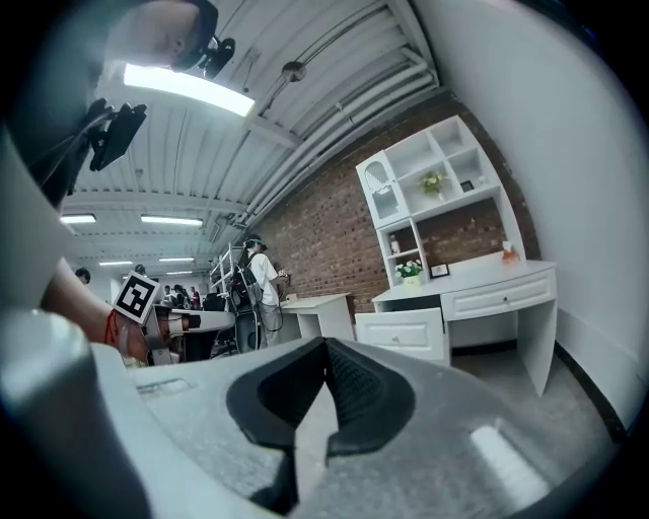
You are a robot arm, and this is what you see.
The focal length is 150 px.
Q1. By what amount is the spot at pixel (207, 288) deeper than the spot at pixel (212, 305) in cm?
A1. Around 190 centimetres, I think.

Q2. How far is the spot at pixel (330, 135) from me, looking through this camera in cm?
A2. Roughly 151 centimetres from the viewpoint.

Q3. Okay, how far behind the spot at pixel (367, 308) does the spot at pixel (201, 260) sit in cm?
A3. Roughly 249 centimetres farther from the camera.

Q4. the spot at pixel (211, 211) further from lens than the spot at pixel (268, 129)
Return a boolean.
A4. True

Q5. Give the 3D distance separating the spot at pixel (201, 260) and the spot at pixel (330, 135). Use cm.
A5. 501 centimetres

